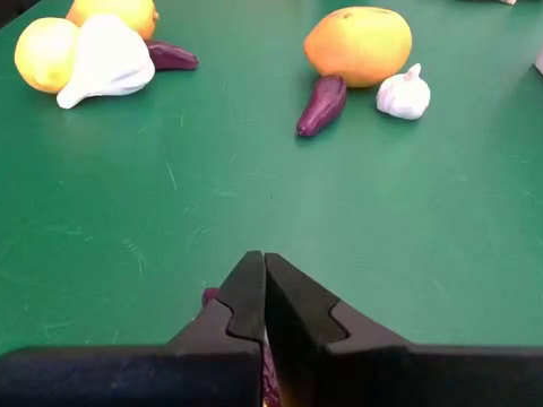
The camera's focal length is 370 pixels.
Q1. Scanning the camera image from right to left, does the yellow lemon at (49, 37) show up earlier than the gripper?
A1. no

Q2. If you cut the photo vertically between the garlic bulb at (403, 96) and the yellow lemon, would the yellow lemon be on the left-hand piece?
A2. yes

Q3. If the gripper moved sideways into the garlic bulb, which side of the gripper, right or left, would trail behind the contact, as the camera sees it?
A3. left

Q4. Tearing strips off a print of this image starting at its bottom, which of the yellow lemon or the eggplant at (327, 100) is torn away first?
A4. the eggplant

